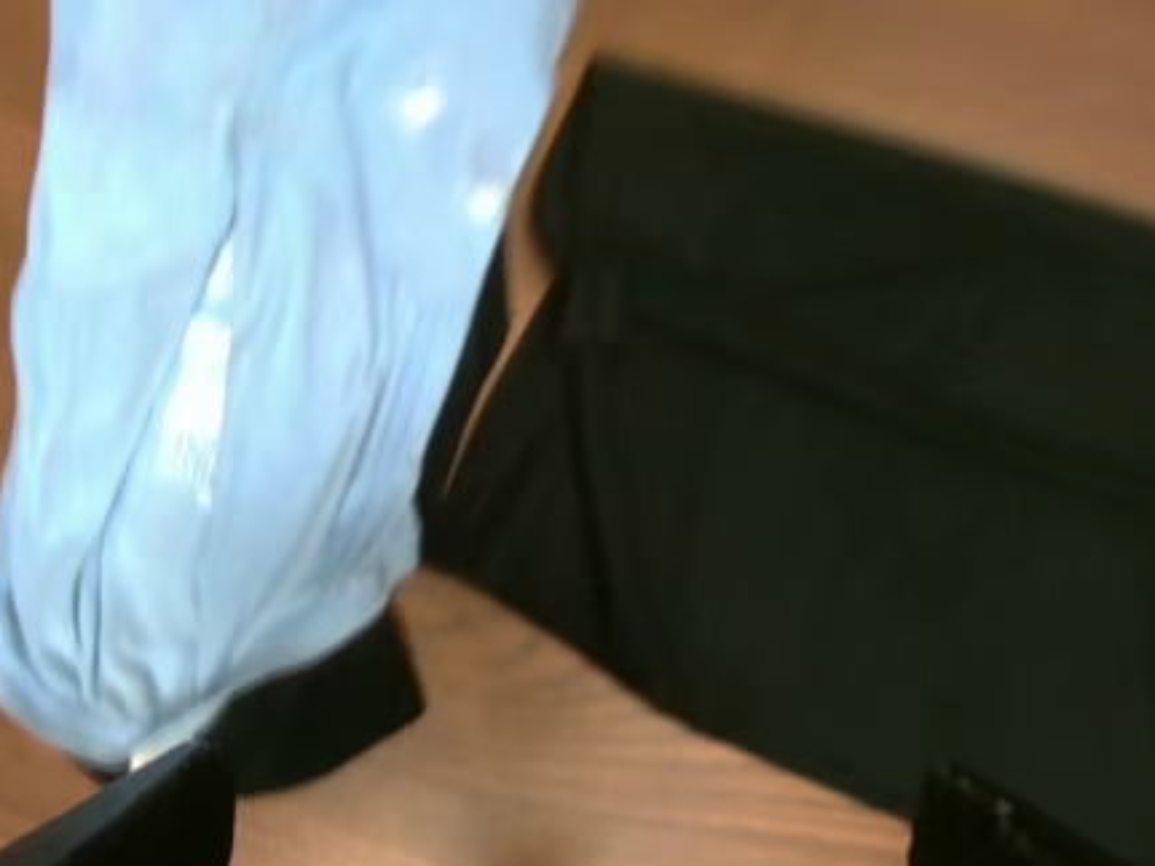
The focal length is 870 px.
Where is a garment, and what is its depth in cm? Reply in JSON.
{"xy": [288, 138], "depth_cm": 39.4}
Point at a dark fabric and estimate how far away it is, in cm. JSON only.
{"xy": [936, 473], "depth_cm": 43.2}
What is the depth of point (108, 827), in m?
0.07
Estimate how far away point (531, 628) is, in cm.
42.9
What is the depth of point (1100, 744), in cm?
42.9
